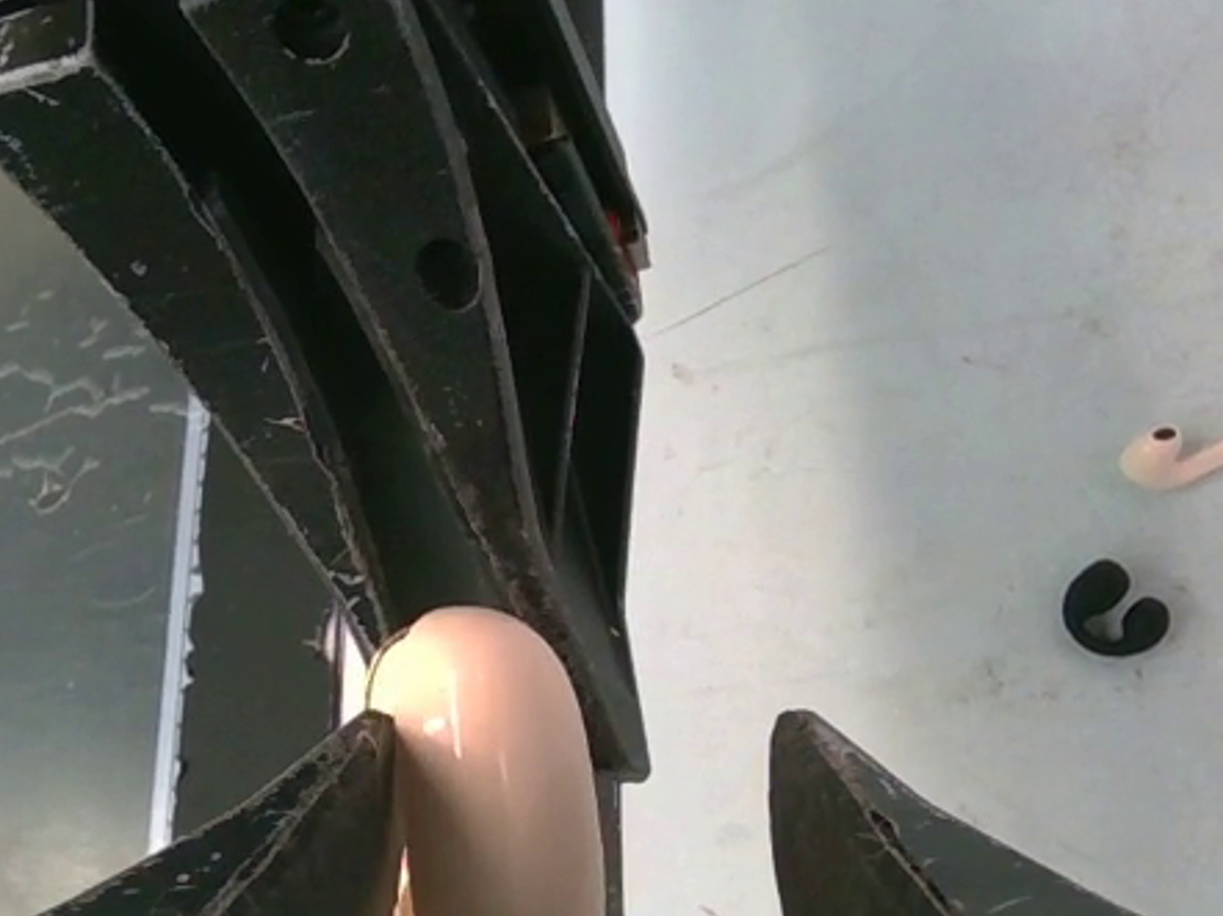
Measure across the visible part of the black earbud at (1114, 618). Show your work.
True span ≈ 2.6 cm
Opposite edges: (1072, 581), (1149, 649)
Span in pixels = sqrt((1149 - 1072)^2 + (649 - 581)^2) = 103 px
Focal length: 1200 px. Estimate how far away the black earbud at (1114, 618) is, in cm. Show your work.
Distance from the camera = focal length * true span / span in pixels = 1200 * 2.6 / 103 = 30.3 cm
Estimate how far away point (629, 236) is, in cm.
20.0
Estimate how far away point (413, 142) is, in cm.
13.6
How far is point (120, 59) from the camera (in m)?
0.135
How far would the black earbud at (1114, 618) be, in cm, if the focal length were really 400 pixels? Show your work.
Distance from the camera = focal length * true span / span in pixels = 400 * 2.6 / 103 = 10.1 cm
